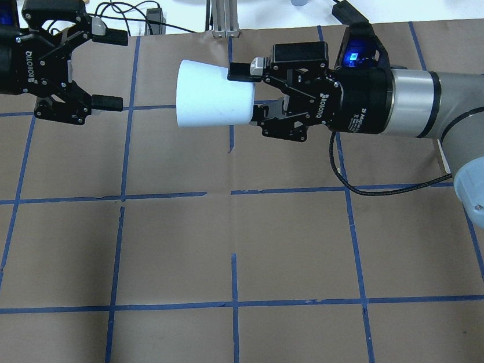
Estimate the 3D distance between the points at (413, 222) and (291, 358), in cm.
37.3
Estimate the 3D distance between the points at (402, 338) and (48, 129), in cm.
89.9
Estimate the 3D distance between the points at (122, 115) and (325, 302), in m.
0.633
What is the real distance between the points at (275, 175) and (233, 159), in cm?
10.1
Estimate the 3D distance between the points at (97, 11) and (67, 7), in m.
0.878
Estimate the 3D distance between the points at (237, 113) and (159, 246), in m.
0.457
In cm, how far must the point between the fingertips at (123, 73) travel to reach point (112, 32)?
5.6
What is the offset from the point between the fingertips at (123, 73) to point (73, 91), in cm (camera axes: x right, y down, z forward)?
-6.2, 2.1, 0.3
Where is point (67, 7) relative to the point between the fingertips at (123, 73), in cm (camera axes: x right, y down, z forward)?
-4.3, -4.9, -6.3
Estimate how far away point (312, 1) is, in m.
1.214
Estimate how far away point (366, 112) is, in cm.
44.3
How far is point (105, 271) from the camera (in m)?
0.827
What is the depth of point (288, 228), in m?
0.841
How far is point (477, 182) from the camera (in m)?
0.369
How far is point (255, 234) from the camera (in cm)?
83.9
